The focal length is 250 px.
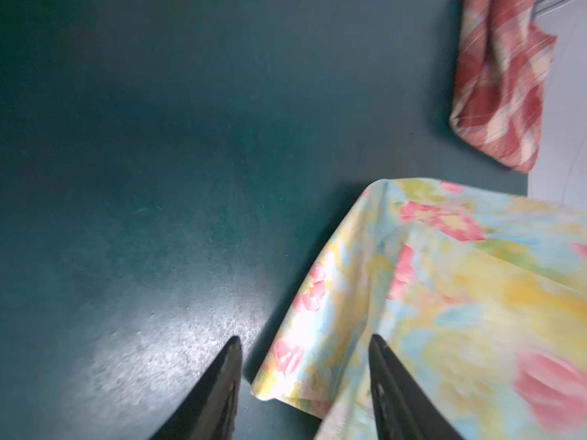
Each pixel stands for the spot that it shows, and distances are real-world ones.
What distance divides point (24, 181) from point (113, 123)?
52 mm

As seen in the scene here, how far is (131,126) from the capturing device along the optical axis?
0.519 feet

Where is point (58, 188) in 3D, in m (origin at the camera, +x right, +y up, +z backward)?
(-0.132, 0.017, -0.145)

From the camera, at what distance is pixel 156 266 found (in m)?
0.17

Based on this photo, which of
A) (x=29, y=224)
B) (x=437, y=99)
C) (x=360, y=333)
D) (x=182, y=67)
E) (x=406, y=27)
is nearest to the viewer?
(x=29, y=224)

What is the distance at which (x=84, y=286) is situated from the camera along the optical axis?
154mm

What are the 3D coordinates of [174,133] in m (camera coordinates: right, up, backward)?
(-0.080, 0.055, -0.170)

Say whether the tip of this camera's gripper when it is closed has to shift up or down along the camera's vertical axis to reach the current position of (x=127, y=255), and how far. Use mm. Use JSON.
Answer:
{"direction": "up", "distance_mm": 28}

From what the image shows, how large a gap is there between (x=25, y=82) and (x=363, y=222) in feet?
0.79

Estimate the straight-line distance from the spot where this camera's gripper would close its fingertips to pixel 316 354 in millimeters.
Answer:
136

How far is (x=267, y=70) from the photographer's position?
197 millimetres

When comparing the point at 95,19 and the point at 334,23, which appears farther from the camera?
the point at 334,23

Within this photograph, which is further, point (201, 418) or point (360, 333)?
point (360, 333)

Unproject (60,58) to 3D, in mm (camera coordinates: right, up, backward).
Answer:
(-128, 84, -140)

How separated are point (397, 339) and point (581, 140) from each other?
58.2 centimetres

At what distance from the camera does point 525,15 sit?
11.89 inches

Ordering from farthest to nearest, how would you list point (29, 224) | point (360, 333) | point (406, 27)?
point (406, 27), point (360, 333), point (29, 224)

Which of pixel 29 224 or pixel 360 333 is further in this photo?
pixel 360 333

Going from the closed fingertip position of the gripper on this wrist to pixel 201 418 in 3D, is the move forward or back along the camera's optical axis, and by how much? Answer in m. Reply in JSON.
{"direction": "back", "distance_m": 0.034}

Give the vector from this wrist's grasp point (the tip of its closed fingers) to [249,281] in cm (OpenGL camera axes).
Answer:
(-4.0, 0.1, -10.8)

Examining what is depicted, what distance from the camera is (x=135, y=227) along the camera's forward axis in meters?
0.16

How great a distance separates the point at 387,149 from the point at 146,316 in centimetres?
26.6

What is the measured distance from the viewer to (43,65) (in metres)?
0.14

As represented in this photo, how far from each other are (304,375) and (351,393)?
45mm

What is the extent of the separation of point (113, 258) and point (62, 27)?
0.408ft

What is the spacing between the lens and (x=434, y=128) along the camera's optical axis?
31.4 centimetres

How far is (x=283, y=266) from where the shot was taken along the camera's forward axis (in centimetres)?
21.8
